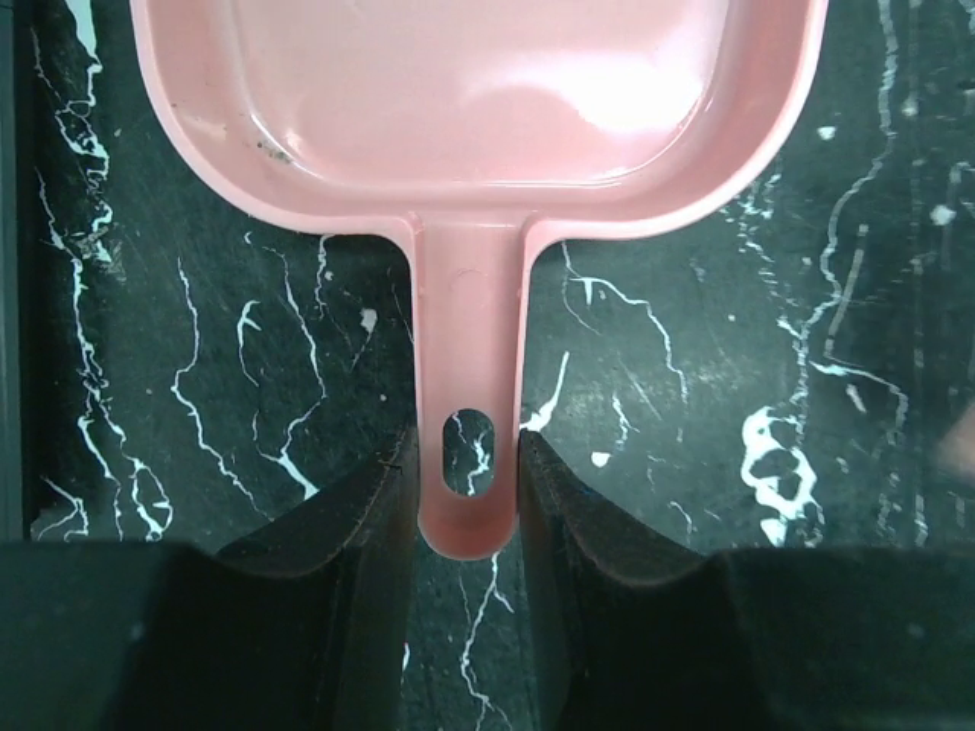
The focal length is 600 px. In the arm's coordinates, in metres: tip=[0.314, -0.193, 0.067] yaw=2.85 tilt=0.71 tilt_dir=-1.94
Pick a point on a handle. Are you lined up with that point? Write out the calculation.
Handle: pixel (468, 381)
Going straight down, the gripper lands at: (460, 400)
Gap right in the image ≈ 0.000 m
Gap up in the image ≈ 0.018 m
Image right, in the arm's axes = (cos(yaw), sin(yaw)) = (cos(2.85), sin(2.85)) = (-0.958, 0.287)
Image up, in the arm's axes = (-sin(yaw), cos(yaw)) = (-0.287, -0.958)
Move = gap right · image right + gap up · image up = 0.000 · (-0.958, 0.287) + 0.018 · (-0.287, -0.958) = (-0.005, -0.017) m
Target = tip + move = (0.314, -0.193) + (-0.005, -0.017) = (0.309, -0.210) m
Distance to move = √((-0.005)² + (-0.017)²) = 0.018 m
Lined up (within 0.02 m)? 0.018 < 0.02, so yes
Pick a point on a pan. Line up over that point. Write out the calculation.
Pan: pixel (473, 92)
Going straight down, the gripper lands at: (460, 400)
Gap right in the image ≈ 0.001 m
Gap up in the image ≈ 0.086 m
Image right, in the arm's axes = (cos(yaw), sin(yaw)) = (cos(2.85), sin(2.85)) = (-0.958, 0.287)
Image up, in the arm's axes = (-sin(yaw), cos(yaw)) = (-0.287, -0.958)
Move = gap right · image right + gap up · image up = 0.001 · (-0.958, 0.287) + 0.086 · (-0.287, -0.958) = (-0.026, -0.082) m
Target = tip + move = (0.314, -0.193) + (-0.026, -0.082) = (0.288, -0.275) m
Distance to move = √((-0.026)² + (-0.082)²) = 0.086 m
Lined up already (within 0.02 m)? 0.086 ≥ 0.02, so no
